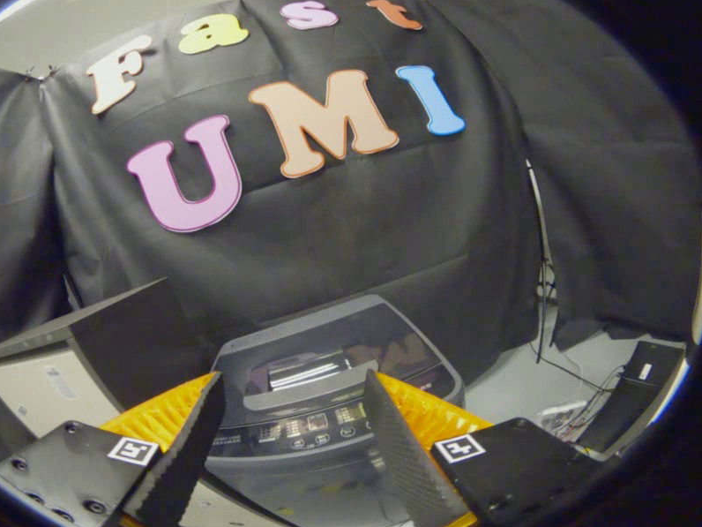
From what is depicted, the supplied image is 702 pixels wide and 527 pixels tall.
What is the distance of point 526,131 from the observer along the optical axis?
2.550 ft

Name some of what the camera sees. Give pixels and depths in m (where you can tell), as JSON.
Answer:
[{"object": "grey top-loading washing machine", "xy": [338, 395]}, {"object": "pale floor", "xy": [505, 386], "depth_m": 0.932}]

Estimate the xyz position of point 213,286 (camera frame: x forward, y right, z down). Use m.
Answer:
(0.689, -0.354, 0.069)

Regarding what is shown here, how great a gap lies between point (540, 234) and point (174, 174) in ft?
3.84

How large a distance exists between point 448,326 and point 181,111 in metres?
1.04

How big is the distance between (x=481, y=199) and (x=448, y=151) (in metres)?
0.19

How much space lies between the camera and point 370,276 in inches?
29.94

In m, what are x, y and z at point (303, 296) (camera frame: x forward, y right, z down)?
(0.738, -0.121, 0.097)

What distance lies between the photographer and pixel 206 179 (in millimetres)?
633

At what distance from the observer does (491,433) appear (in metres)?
0.07

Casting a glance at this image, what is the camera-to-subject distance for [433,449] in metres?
0.07

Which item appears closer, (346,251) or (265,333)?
(265,333)

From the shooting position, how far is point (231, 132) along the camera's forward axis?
61.6 centimetres

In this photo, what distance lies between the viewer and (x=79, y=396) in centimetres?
19.5

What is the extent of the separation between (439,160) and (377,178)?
0.20 meters

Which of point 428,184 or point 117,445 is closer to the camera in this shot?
point 117,445

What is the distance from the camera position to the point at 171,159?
0.60m

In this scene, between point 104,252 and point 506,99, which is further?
point 506,99
